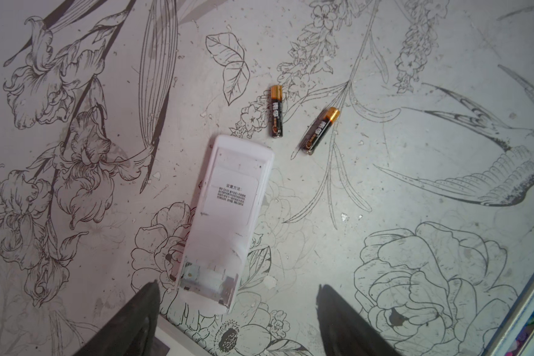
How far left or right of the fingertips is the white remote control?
That's 0.6 centimetres to the left.
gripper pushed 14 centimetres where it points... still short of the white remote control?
no
